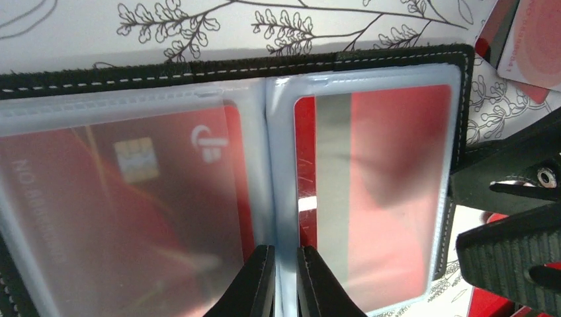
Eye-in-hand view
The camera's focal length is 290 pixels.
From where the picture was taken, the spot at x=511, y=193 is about 4 inches away.
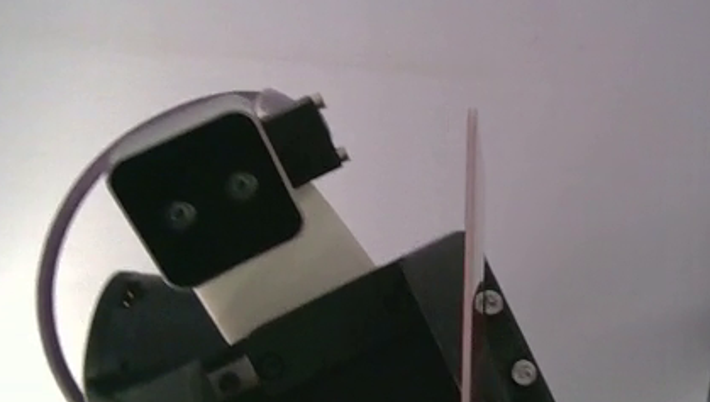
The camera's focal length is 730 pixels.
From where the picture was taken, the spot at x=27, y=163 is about 28 inches away.
